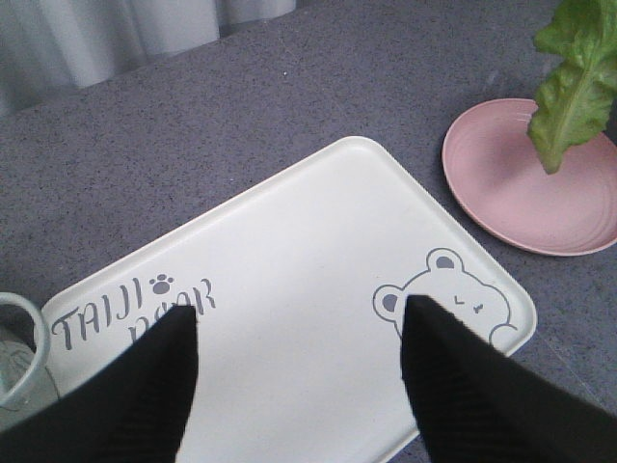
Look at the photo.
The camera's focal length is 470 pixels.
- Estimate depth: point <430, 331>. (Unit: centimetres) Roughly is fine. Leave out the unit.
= 10
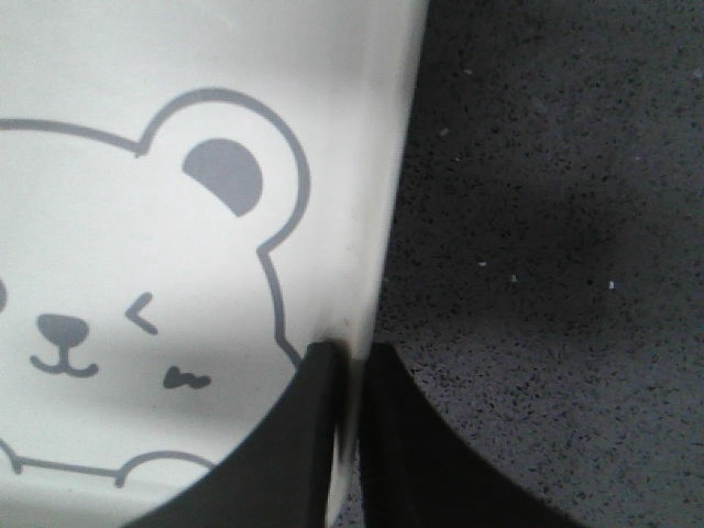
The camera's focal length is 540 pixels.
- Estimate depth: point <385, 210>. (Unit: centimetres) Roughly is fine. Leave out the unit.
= 14
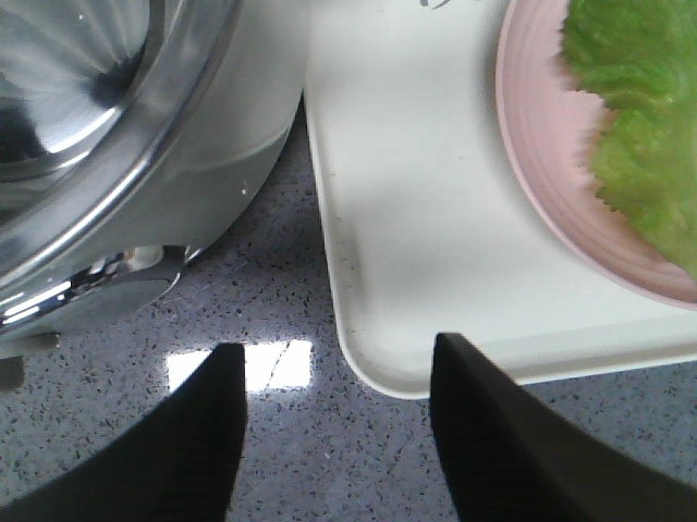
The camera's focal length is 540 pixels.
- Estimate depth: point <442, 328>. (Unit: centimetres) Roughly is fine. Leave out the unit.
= 25
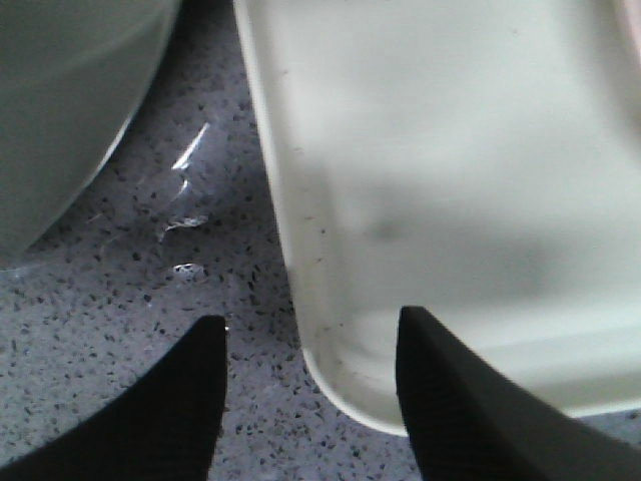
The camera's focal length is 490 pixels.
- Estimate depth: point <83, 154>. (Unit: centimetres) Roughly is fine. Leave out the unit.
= 14
